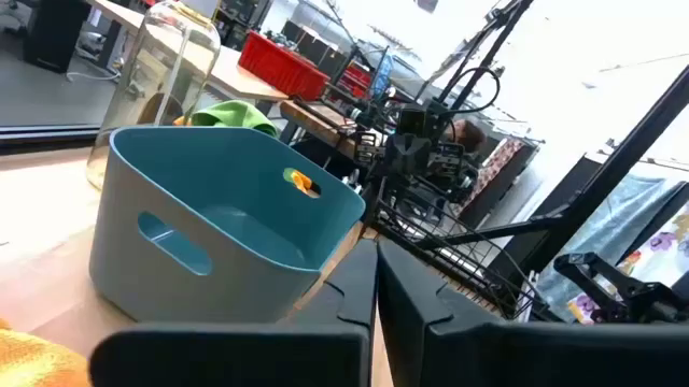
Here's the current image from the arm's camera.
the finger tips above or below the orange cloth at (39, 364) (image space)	above
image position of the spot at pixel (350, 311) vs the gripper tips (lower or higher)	lower
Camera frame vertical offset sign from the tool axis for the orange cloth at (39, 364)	down
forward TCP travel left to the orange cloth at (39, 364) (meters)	0.045
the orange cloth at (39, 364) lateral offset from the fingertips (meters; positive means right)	-0.173
